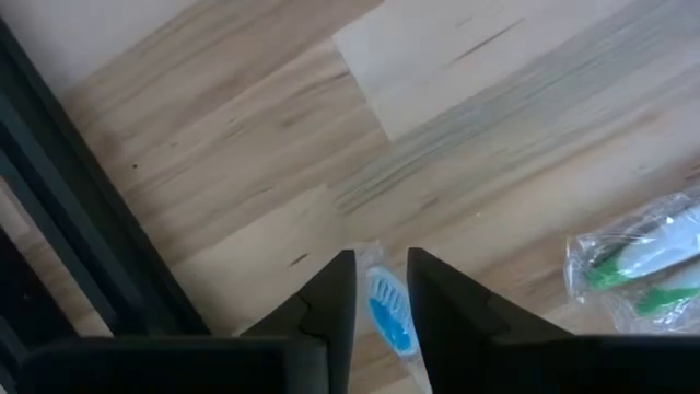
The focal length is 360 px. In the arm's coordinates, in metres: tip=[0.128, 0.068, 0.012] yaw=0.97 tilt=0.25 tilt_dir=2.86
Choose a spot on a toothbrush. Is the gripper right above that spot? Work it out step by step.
Toothbrush: pixel (669, 245)
Where the gripper would land: (384, 245)
Gap right in the image ≈ 0.100 m
Gap up in the image ≈ 0.002 m
Image right, in the arm's axes = (cos(yaw), sin(yaw)) = (cos(0.97), sin(0.97)) = (0.565, 0.825)
Image up, in the arm's axes = (-sin(yaw), cos(yaw)) = (-0.825, 0.565)
Move = gap right · image right + gap up · image up = 0.100 · (0.565, 0.825) + 0.002 · (-0.825, 0.565) = (0.055, 0.084) m
Goal = tip + move = (0.128, 0.068) + (0.055, 0.084) = (0.183, 0.152) m
Length of the move = √(0.055² + 0.084²) = 0.100 m
Lined up (within 0.02 m)? 0.100 ≥ 0.02, so no
